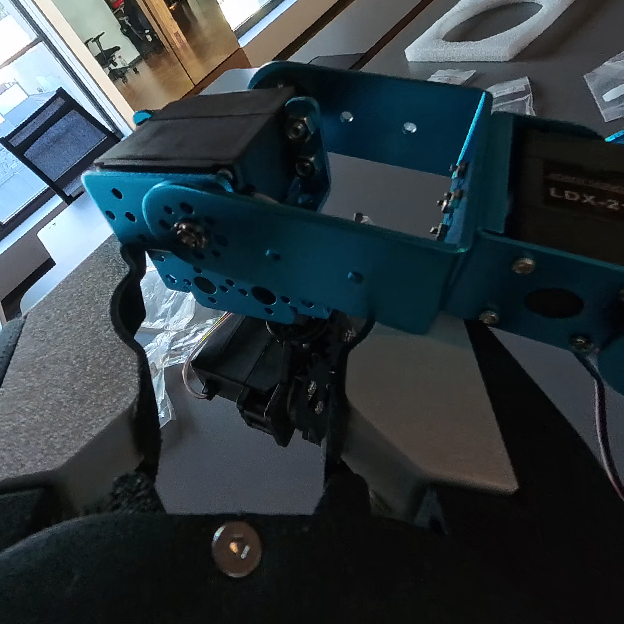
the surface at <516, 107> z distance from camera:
33.9 cm
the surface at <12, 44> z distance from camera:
235.7 cm
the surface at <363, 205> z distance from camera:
34.3 cm
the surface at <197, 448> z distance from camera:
26.9 cm
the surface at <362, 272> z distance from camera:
8.0 cm
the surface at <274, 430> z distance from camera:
15.1 cm
